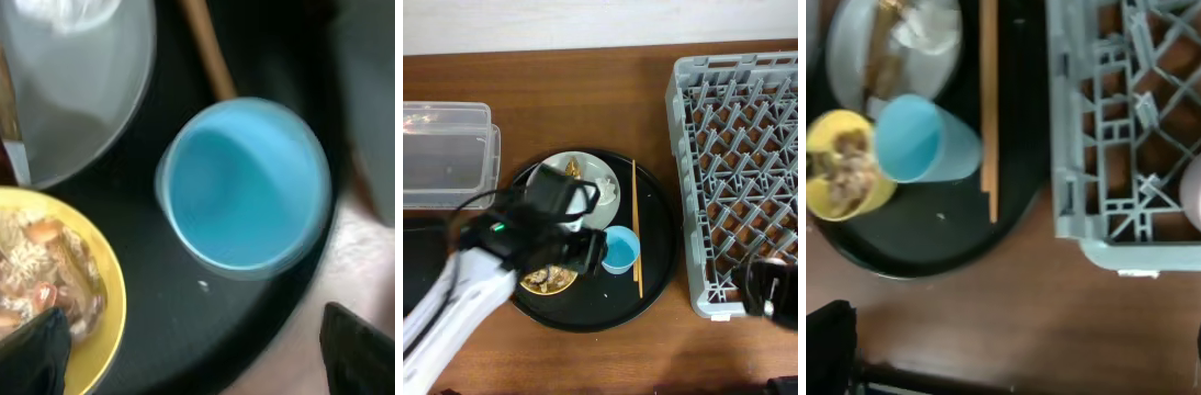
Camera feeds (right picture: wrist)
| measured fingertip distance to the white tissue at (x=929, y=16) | 371 mm |
